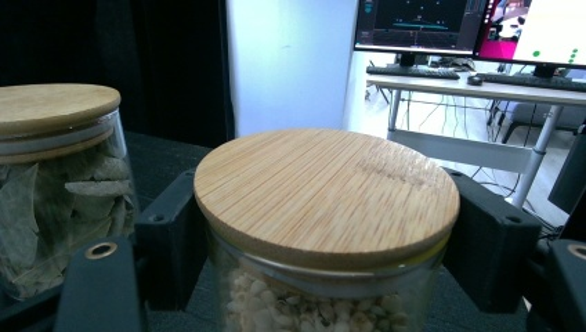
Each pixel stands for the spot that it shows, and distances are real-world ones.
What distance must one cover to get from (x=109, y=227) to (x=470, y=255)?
148mm

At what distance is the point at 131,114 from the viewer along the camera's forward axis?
146.7 cm

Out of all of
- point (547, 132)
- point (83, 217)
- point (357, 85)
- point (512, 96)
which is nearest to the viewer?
point (83, 217)

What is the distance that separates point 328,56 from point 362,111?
2.831ft

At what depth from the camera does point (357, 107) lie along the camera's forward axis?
213.6cm

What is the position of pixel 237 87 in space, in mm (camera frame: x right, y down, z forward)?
(-341, -481, 1869)

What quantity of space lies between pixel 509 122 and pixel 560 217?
137.5cm

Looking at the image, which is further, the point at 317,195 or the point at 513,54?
the point at 513,54

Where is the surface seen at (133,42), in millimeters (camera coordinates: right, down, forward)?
(-721, -559, 1357)

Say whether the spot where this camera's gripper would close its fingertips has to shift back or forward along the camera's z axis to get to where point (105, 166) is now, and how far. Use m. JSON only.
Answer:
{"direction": "forward", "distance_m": 0.022}

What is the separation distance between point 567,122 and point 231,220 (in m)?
3.466

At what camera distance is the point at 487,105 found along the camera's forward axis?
305.2cm

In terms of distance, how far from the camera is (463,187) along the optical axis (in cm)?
8.1

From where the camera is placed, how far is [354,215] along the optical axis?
0.210 feet

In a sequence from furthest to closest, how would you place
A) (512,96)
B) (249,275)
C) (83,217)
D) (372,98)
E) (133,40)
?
1. (372,98)
2. (133,40)
3. (512,96)
4. (83,217)
5. (249,275)

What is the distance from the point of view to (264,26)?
167.6 centimetres

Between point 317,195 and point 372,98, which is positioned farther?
point 372,98

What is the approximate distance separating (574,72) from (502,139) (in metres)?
1.544

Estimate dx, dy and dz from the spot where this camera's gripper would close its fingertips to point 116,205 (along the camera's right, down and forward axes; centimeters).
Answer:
(-9.3, 1.3, 3.1)

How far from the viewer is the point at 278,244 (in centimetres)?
5.5

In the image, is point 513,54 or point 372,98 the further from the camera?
point 372,98

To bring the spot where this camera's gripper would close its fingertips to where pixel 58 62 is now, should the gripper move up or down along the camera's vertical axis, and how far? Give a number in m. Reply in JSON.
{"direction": "up", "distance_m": 0.406}

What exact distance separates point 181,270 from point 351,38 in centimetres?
169.4

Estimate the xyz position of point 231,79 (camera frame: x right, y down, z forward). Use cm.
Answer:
(-37.1, -52.6, 184.6)

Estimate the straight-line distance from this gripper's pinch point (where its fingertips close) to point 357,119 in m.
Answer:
2.214

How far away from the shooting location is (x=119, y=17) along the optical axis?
51.02 inches

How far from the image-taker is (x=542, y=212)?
5.526 feet
